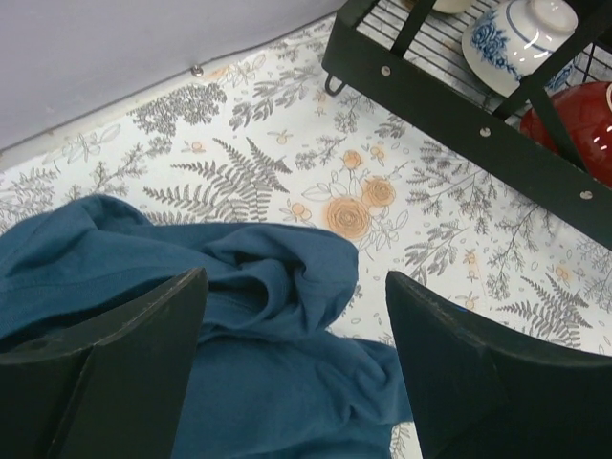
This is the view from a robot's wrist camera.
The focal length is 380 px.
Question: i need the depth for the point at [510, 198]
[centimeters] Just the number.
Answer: 36.4

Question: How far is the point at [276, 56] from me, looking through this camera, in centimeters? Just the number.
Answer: 36.2

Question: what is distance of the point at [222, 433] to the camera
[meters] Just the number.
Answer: 0.178

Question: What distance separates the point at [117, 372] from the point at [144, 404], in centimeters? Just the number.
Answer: 2.0

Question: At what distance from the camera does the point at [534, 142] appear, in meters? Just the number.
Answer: 0.298

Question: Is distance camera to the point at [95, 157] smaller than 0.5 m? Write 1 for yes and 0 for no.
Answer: 1

